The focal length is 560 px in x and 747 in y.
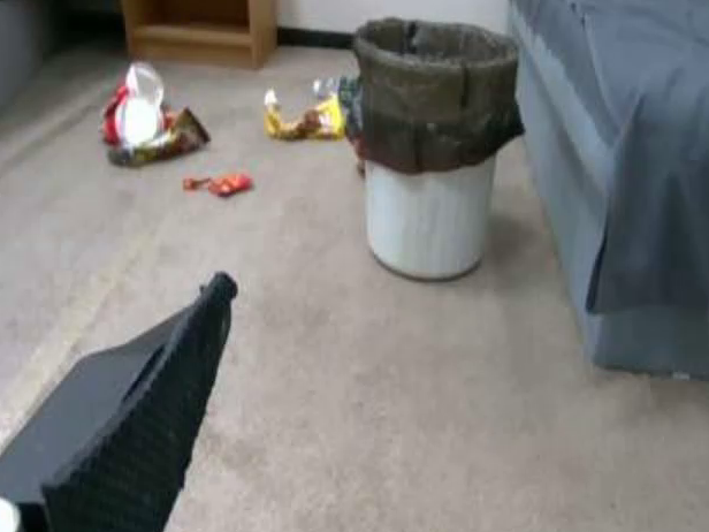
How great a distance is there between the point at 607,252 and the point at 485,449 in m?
0.209

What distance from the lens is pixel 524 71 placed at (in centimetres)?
141.0

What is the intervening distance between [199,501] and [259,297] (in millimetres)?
316

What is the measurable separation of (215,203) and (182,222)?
0.275 feet

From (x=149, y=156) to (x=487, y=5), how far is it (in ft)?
4.086

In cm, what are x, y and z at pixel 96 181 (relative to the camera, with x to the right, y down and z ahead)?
(-48.0, -11.7, 113.7)

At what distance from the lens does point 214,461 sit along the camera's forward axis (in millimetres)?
604

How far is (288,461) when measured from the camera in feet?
1.971

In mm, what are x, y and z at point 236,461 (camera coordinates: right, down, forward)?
(-122, 155, 603)

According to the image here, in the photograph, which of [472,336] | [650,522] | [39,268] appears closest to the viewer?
[650,522]

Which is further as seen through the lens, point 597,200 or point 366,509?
point 597,200

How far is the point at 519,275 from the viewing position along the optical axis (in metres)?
0.898

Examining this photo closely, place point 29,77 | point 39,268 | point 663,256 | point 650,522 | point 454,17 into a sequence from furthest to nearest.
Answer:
point 454,17, point 29,77, point 39,268, point 663,256, point 650,522

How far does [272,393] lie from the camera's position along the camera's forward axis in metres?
0.685

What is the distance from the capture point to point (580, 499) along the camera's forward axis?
0.540 m

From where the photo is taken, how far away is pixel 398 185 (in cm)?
83.4

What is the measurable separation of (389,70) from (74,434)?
2.381ft

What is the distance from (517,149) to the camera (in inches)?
53.34

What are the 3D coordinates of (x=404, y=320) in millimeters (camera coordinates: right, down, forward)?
(74, 59, 803)

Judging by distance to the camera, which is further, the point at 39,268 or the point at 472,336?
the point at 39,268

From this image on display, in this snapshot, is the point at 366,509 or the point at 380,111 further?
the point at 380,111

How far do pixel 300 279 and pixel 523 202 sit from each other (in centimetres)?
50.0

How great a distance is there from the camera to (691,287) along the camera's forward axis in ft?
1.947
